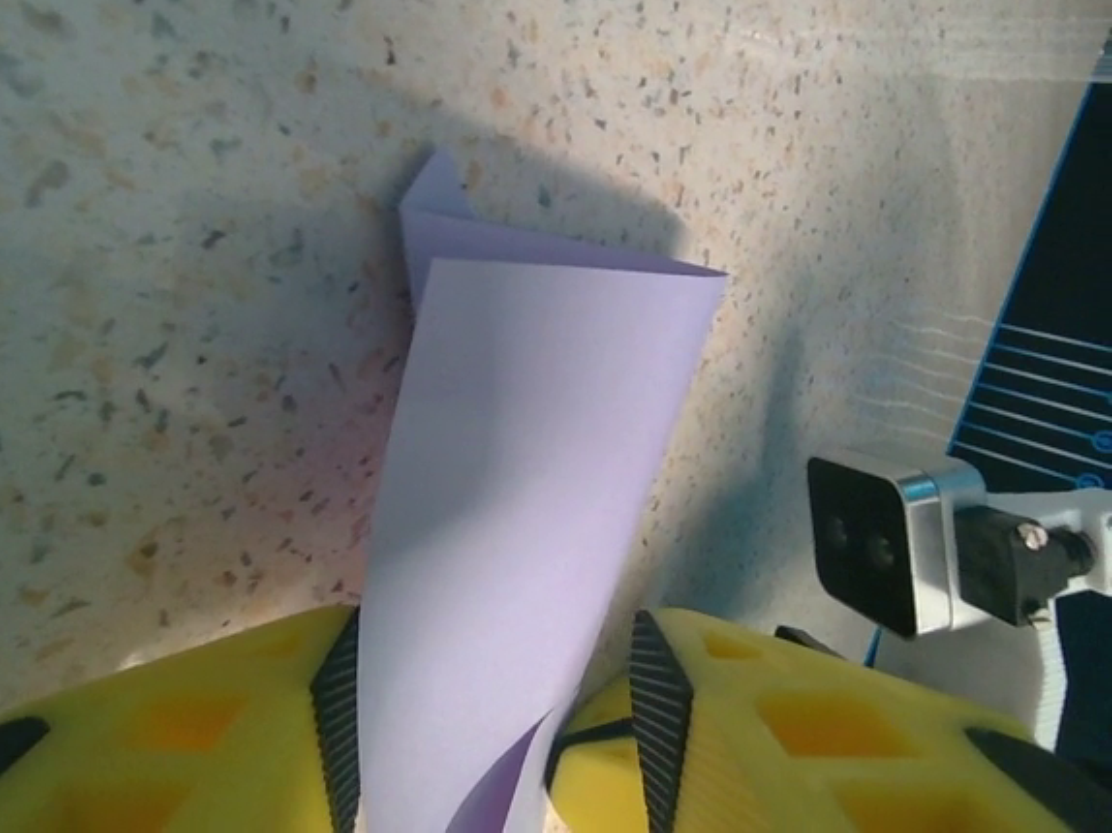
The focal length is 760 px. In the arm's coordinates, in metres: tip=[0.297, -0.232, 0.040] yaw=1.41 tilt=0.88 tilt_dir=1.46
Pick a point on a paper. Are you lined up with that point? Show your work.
Paper: at (551, 369)
Where the gripper would land if lowered straight down: (376, 563)
Offset right in the image ≈ 0.032 m
Offset up in the image ≈ 0.021 m
Image right, in the arm's axes = (cos(yaw), sin(yaw)) = (cos(1.41), sin(1.41)) = (0.160, 0.987)
Image up, in the arm's axes = (-sin(yaw), cos(yaw)) = (-0.987, 0.160)
Move = offset right × image right + offset up × image up = 0.032 × (0.160, 0.987) + 0.021 × (-0.987, 0.160) = (-0.016, 0.035) m
Target = tip + move = (0.297, -0.232) + (-0.016, 0.035) = (0.281, -0.197) m
Length of the move = √((-0.016)² + 0.035²) = 0.038 m
Lined up (within 0.02 m)? 0.038 ≥ 0.02, so no
